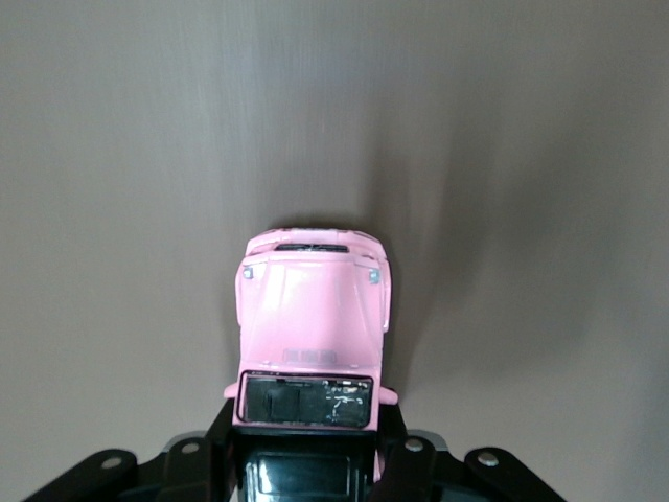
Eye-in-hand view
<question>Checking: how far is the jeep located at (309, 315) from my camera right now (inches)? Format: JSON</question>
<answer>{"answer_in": 5.0}</answer>
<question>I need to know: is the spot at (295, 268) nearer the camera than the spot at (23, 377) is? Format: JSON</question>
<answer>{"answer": true}</answer>
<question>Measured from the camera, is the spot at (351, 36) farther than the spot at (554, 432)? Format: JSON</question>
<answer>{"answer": false}</answer>
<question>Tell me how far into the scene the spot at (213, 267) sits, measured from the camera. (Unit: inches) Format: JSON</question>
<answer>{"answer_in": 6.2}</answer>
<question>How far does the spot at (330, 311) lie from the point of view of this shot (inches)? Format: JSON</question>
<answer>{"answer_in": 5.0}</answer>
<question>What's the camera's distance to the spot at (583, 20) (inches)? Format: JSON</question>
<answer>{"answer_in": 5.0}</answer>
